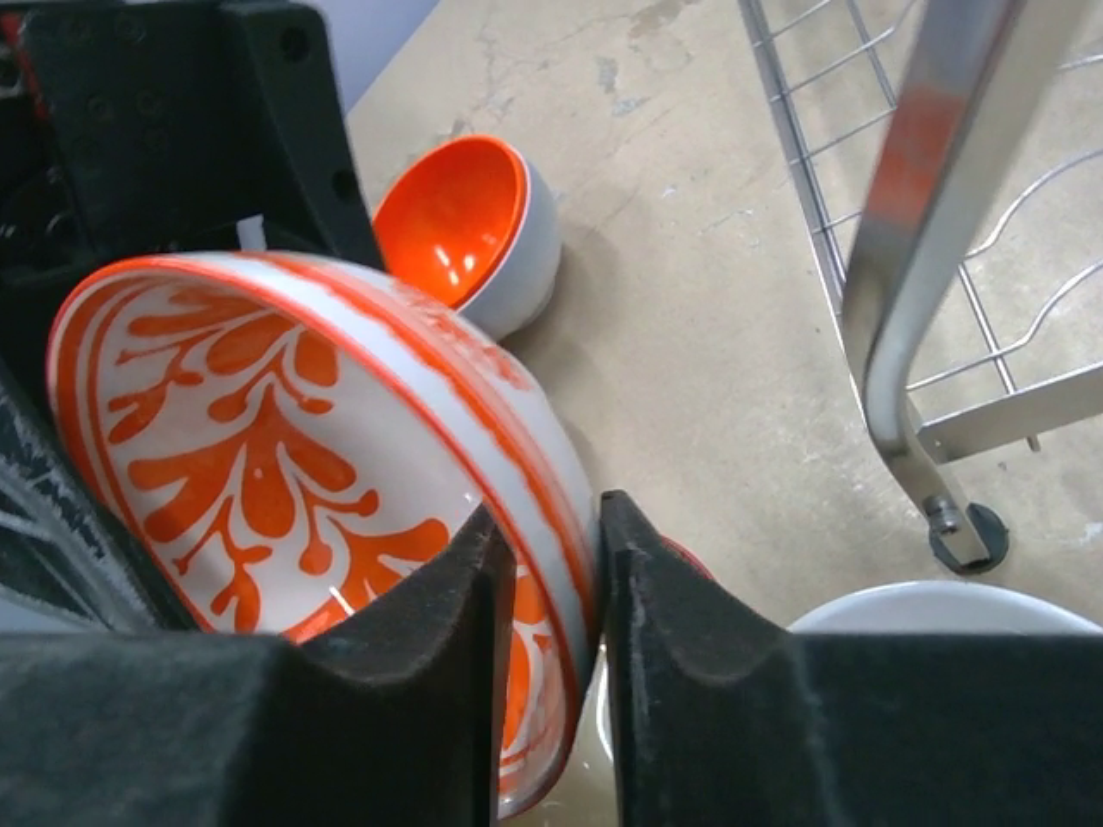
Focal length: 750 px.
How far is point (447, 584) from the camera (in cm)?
9.4
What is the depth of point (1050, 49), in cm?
8.2
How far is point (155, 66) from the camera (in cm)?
16.2
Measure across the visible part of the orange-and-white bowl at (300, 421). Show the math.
True size ~ 10.1 cm
Edges: (63, 304), (594, 635)
Apparent size = sqrt((594 - 63)**2 + (635 - 304)**2) = 626 px
